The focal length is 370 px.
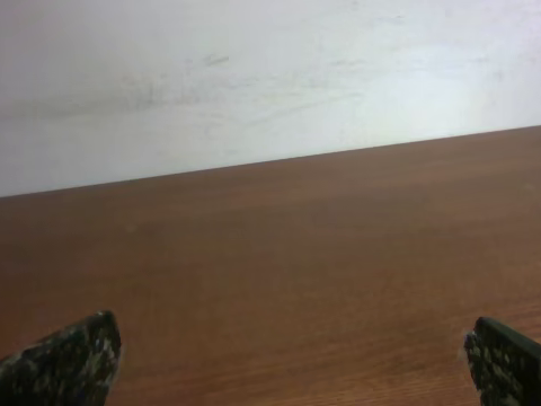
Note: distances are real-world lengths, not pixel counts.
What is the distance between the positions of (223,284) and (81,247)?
0.21 metres

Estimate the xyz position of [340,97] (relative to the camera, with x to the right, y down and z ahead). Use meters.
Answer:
(0.115, -0.171, 0.586)

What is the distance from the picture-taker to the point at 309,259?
390mm

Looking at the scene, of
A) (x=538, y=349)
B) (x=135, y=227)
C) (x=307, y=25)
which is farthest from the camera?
(x=307, y=25)

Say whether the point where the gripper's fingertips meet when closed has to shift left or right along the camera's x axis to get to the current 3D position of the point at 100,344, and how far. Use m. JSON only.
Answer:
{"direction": "left", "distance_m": 0.047}

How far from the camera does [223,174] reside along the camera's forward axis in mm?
610

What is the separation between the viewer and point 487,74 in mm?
573

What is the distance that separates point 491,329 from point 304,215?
15.06 inches

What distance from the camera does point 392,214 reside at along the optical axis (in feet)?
1.44

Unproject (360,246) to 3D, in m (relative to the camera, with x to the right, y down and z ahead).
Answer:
(0.099, 0.048, 0.397)

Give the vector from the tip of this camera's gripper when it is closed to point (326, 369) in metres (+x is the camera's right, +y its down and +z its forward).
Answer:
(0.035, 0.092, 0.179)

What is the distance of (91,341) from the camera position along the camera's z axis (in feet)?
0.28

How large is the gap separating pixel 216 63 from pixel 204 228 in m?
0.26

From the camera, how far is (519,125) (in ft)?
2.02

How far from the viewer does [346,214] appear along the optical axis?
45.5 cm

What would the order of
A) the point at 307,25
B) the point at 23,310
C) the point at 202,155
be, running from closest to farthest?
1. the point at 23,310
2. the point at 307,25
3. the point at 202,155

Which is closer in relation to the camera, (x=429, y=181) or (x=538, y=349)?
(x=538, y=349)

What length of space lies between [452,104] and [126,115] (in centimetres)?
53.3

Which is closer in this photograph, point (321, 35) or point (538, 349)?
point (538, 349)

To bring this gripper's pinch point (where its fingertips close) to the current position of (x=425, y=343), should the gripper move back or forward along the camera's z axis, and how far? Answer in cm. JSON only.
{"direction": "forward", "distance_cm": 18.4}

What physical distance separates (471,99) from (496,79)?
0.05m

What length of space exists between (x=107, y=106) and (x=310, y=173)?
0.33 m

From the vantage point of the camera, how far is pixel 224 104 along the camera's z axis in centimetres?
58.7

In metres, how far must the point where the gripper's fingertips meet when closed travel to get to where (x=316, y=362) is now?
0.21

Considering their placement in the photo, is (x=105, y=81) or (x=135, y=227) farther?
(x=105, y=81)

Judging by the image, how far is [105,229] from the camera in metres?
0.51

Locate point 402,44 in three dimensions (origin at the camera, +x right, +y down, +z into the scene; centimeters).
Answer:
(20.5, -24.5, 54.8)
